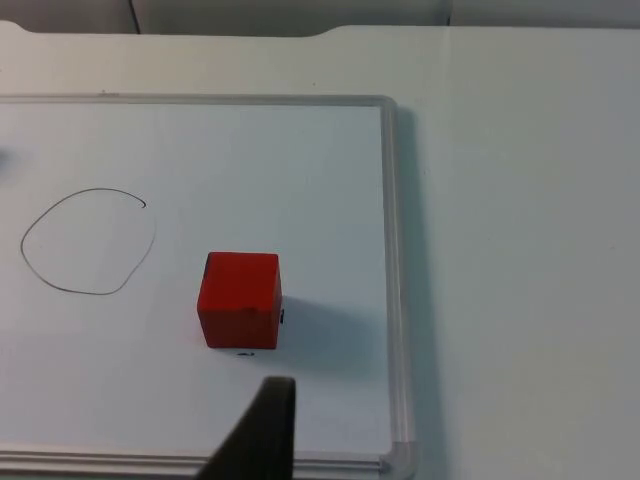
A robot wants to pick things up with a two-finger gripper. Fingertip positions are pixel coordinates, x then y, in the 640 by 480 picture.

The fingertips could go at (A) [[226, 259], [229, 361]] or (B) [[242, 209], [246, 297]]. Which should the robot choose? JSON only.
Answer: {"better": "A", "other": "finger_hits_object"}

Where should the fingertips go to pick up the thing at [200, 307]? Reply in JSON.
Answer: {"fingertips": [[192, 305], [293, 308]]}

